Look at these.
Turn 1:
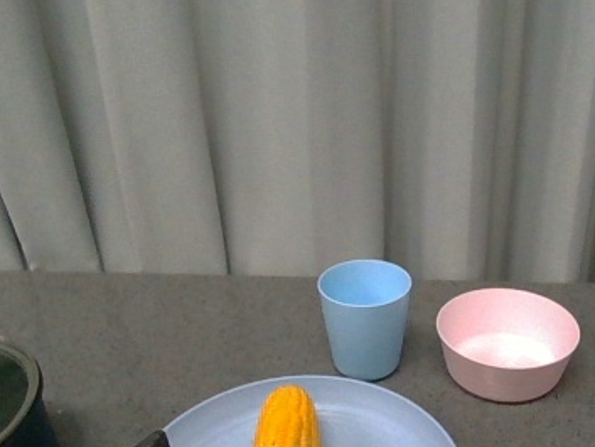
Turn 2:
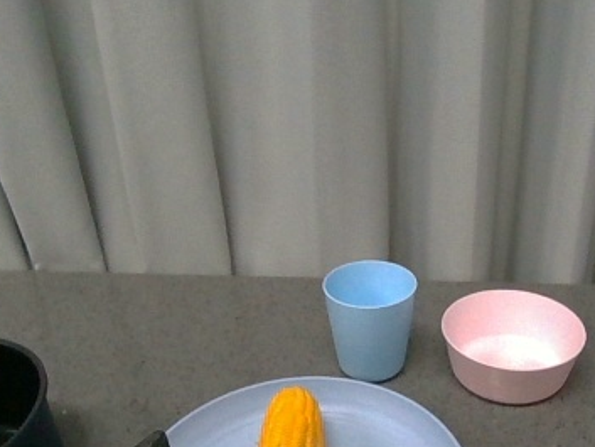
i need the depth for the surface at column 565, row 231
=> 682 mm
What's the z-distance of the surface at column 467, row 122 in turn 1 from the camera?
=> 651 mm
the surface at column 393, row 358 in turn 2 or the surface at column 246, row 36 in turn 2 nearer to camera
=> the surface at column 393, row 358 in turn 2
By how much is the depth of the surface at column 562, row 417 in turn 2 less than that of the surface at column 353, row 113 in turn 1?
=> 166 mm
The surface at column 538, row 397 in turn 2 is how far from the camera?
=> 507 mm
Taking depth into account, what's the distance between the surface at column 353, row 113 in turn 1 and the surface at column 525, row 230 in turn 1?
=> 229 mm
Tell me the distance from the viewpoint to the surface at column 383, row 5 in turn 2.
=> 633 mm
